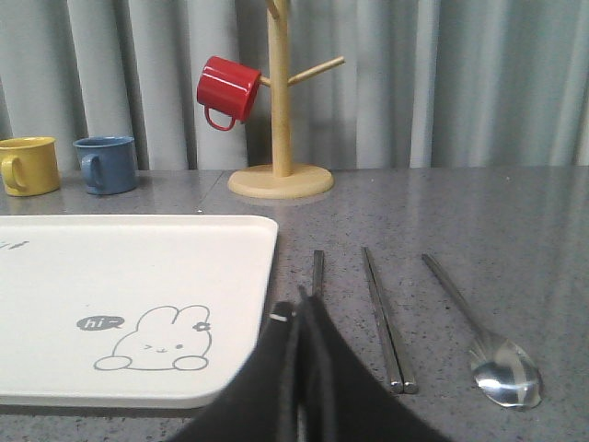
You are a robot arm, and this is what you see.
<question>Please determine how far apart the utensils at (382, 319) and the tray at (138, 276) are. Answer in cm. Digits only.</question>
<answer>20.1</answer>
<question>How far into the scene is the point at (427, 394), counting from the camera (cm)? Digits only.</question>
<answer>24.5</answer>
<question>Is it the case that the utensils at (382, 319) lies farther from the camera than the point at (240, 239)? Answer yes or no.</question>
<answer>no</answer>
